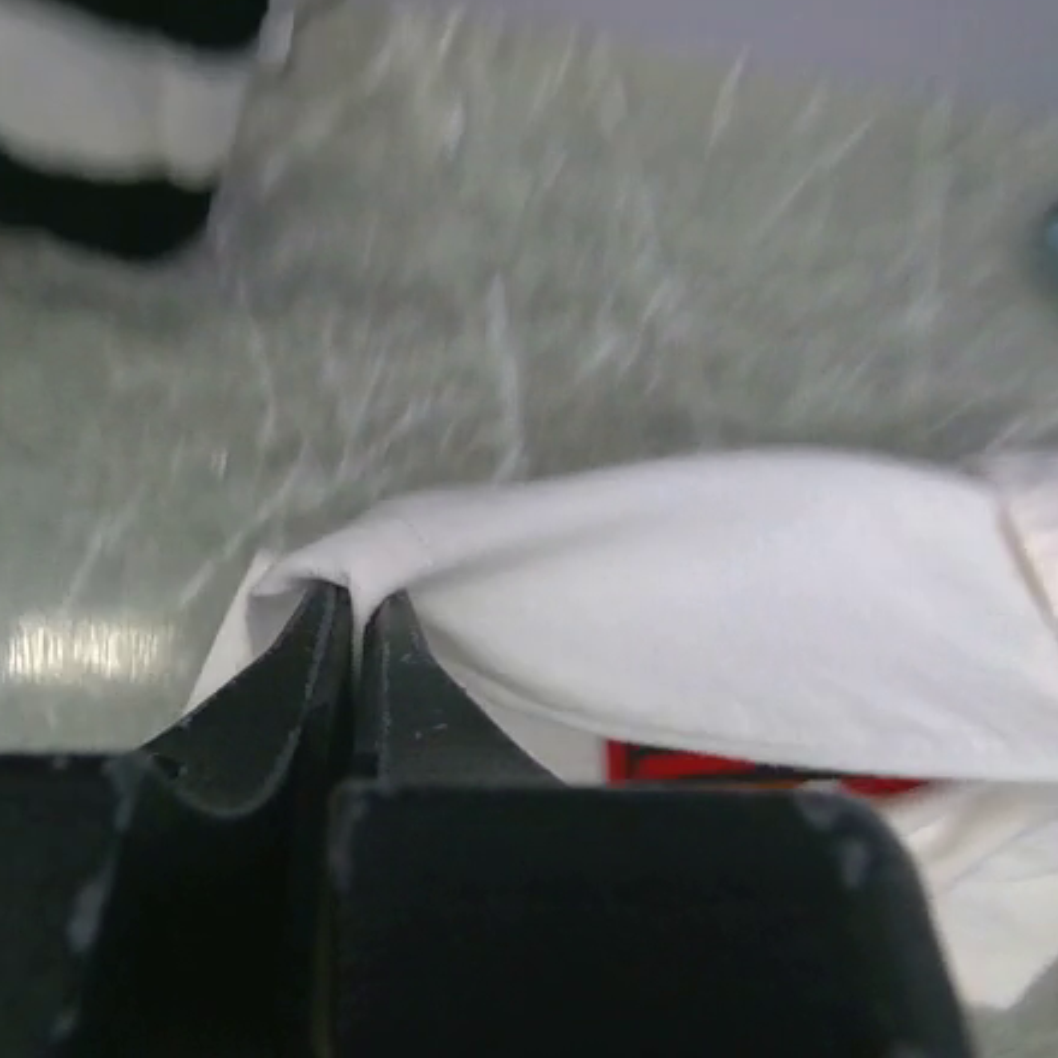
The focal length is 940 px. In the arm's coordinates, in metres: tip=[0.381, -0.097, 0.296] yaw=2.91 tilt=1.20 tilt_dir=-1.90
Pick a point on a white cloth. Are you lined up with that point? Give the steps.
White cloth: at (823, 611)
Spot straight below the gripper: (228, 711)
Error right in the image ≈ 0.120 m
Error up in the image ≈ 0.012 m
Image right, in the arm's axes = (cos(yaw), sin(yaw)) = (cos(2.91), sin(2.91)) = (-0.973, 0.230)
Image up, in the arm's axes = (-sin(yaw), cos(yaw)) = (-0.230, -0.973)
Move = error right × image right + error up × image up = 0.120 × (-0.973, 0.230) + 0.012 × (-0.230, -0.973) = (-0.120, 0.016) m
Goal = tip + move = (0.381, -0.097) + (-0.120, 0.016) = (0.261, -0.081) m
Length of the move = √((-0.120)² + 0.016²) = 0.121 m
Lined up (within 0.02 m)? 0.121 ≥ 0.02, so no
